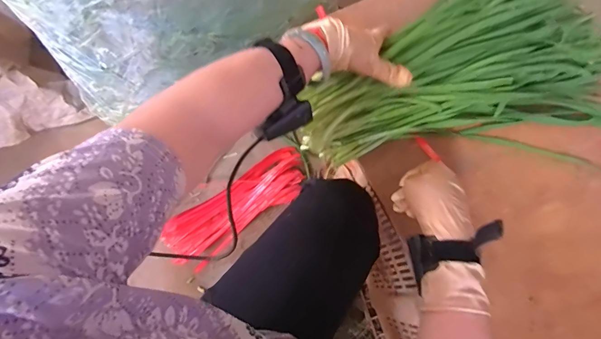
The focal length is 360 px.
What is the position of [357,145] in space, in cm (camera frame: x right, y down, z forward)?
(8.0, -3.4, 50.6)

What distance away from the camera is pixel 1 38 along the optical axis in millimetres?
1034

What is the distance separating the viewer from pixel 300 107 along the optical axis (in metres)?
0.434

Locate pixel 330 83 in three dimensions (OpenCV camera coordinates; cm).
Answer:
(4.0, -11.5, 48.7)

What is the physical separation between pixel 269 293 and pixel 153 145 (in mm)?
302

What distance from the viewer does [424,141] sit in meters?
0.537

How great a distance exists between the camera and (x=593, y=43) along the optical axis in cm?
56.6

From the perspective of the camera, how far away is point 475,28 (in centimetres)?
50.9

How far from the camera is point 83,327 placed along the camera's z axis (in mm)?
196

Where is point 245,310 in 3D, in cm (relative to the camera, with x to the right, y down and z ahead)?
(-7.5, 19.1, 49.3)

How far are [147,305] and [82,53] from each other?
0.669 metres

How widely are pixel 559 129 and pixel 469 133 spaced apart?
0.133m

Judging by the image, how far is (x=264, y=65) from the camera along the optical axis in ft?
1.159

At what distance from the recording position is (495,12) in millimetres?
517

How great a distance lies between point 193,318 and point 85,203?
109 mm

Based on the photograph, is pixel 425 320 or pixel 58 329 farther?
pixel 425 320

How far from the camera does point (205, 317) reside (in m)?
0.274

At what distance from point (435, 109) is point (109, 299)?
450mm

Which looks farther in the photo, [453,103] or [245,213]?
[245,213]

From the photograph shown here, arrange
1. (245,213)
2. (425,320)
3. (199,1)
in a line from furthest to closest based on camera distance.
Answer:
(245,213) → (199,1) → (425,320)

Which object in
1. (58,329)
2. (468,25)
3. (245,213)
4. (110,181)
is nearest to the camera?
(58,329)

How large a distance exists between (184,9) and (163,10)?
0.037 m

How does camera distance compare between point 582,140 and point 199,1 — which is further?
point 199,1
